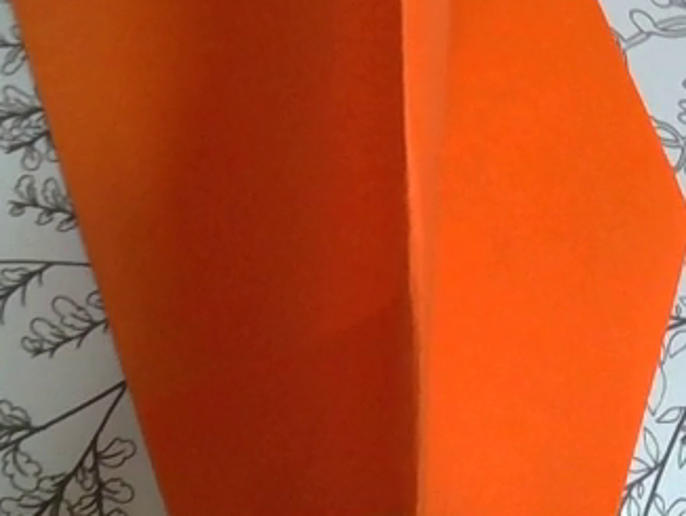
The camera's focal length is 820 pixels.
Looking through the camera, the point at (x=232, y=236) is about 11 centimeters away.
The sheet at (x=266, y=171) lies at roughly 12 centimeters from the camera.
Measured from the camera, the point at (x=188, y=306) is 11 centimeters away.
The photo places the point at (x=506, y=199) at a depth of 13 centimeters.
